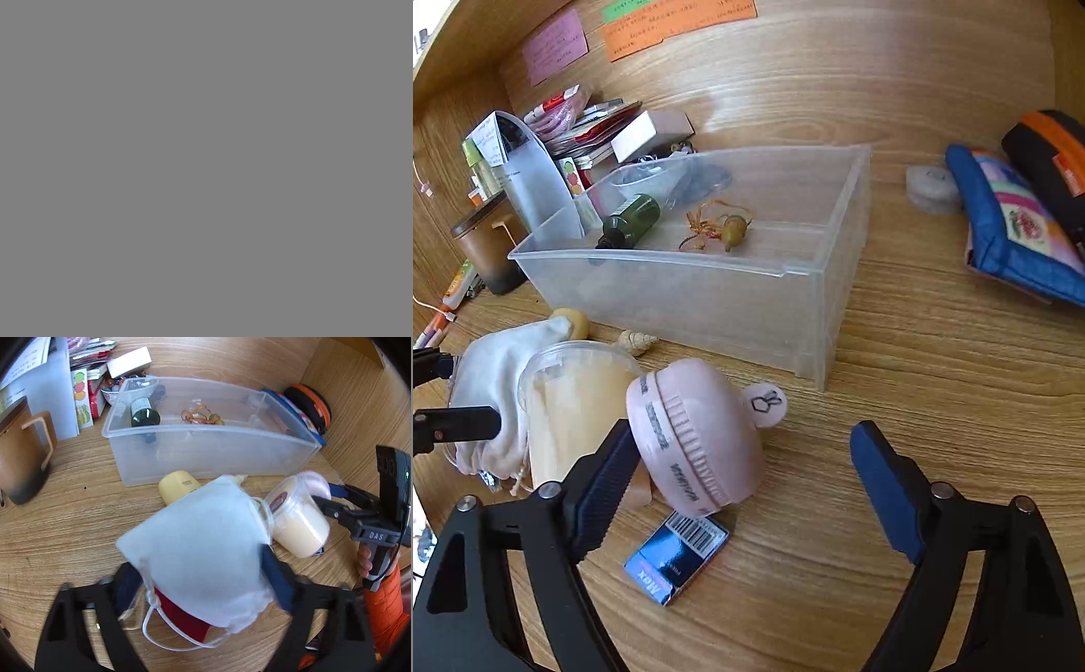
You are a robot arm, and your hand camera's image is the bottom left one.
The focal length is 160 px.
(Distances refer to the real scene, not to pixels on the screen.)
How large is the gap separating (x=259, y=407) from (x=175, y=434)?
249 mm

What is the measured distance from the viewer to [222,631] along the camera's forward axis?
0.346 feet

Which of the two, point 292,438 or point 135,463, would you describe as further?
point 292,438

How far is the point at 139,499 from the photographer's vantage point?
0.506 ft

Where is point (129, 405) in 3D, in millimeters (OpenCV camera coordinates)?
(-120, -156, 197)

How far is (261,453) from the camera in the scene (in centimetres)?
16.7

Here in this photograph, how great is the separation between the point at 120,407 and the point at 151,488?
9.9cm

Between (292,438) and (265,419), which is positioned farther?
(265,419)

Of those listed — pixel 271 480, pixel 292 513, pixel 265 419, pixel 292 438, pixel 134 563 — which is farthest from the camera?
pixel 265 419

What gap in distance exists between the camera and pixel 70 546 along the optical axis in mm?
109

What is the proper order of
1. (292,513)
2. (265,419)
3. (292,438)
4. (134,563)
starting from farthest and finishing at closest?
(265,419) > (292,438) > (292,513) > (134,563)

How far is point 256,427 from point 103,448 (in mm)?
279

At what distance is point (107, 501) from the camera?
144mm

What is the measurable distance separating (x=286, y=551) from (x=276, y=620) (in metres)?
0.079

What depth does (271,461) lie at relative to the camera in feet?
0.614

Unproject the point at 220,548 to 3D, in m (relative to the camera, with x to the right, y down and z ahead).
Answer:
(0.010, 0.027, 0.097)

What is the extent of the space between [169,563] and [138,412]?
0.187 meters

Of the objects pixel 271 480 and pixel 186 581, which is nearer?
pixel 186 581

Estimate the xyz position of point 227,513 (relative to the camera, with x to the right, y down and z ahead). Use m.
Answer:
(0.015, 0.005, 0.103)

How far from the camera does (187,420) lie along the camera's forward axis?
0.241 metres

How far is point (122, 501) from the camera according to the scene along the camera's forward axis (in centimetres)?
14.8

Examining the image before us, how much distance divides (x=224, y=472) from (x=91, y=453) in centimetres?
18.3

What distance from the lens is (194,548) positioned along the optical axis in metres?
0.095
